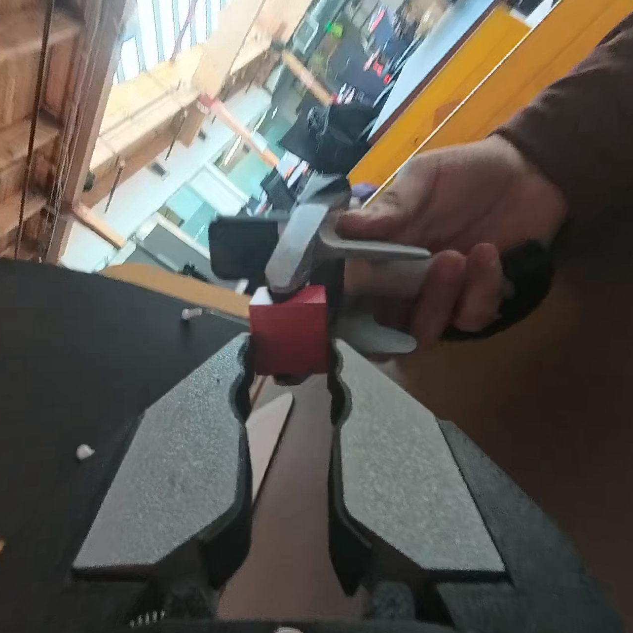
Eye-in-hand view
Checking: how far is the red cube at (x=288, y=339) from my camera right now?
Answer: 5.2 in
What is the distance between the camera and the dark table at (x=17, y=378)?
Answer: 13.6 in
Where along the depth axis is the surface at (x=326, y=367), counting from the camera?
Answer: 5.4 in
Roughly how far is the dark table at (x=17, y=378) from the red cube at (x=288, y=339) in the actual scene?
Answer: 13.5 in
